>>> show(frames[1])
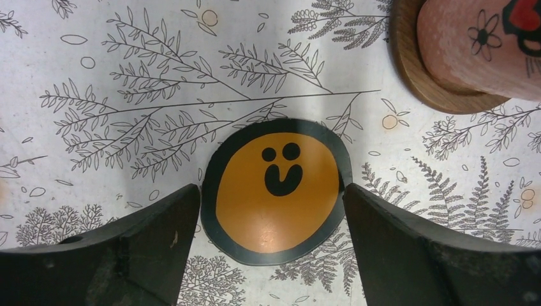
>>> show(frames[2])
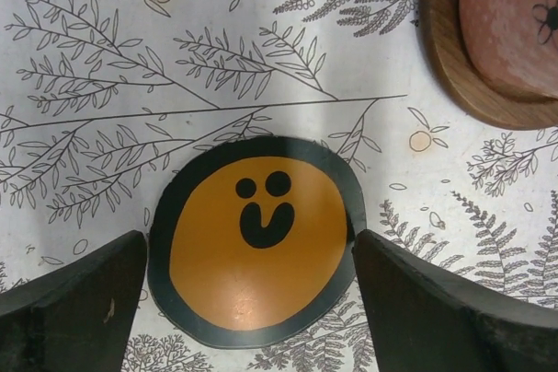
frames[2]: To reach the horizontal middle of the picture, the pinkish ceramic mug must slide left.
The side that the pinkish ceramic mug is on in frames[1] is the right.
